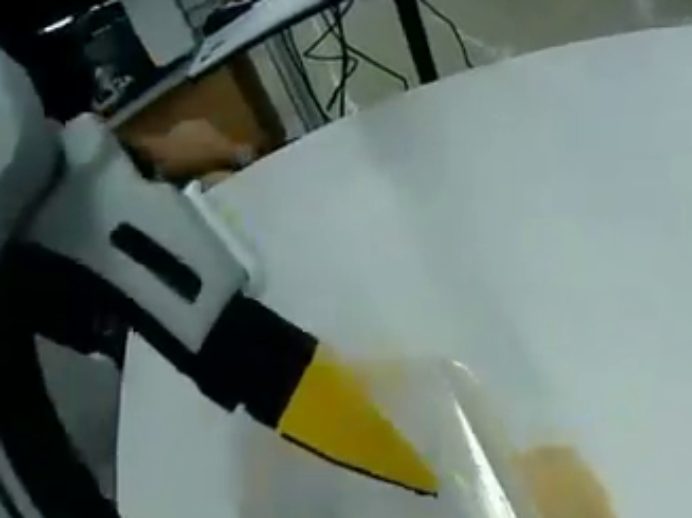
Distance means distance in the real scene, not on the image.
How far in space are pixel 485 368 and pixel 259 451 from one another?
0.149 m

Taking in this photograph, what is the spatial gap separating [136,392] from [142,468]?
7.7 cm

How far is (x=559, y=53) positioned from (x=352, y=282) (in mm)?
415

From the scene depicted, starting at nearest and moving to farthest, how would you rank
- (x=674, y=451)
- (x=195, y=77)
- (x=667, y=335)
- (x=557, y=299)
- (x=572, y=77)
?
1. (x=674, y=451)
2. (x=667, y=335)
3. (x=557, y=299)
4. (x=572, y=77)
5. (x=195, y=77)

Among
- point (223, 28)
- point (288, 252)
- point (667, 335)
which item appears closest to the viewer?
point (667, 335)

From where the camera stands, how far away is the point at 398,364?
25.7 cm

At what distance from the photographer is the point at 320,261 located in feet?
1.163

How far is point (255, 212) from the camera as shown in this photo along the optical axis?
1.500 ft

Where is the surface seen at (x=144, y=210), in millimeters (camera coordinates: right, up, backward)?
(-46, 12, -94)

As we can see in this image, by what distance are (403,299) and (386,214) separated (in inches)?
3.73

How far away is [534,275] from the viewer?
26.1 centimetres

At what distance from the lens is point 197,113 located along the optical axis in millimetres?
1609

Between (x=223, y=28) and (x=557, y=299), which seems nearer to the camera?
(x=557, y=299)

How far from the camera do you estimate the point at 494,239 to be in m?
0.295

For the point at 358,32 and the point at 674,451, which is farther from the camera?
the point at 358,32

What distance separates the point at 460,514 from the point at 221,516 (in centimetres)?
15.1

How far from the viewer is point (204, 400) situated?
0.309 meters

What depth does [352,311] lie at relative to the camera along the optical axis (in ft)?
0.993

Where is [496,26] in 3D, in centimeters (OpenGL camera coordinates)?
(87.3, 160.0, -258.8)

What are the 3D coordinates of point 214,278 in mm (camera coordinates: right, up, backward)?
(-29, -3, -94)

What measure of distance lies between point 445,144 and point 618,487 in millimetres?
330

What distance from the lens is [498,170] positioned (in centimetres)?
34.8

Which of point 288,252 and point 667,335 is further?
point 288,252
